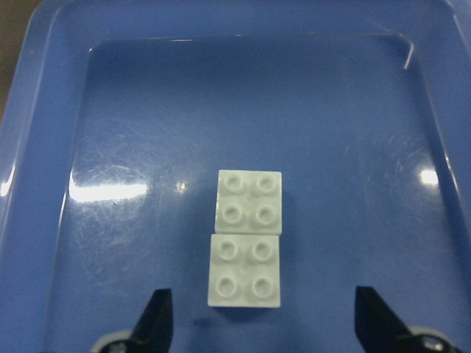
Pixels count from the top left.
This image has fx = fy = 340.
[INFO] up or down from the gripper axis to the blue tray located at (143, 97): up
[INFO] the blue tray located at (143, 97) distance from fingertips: 0.139 metres
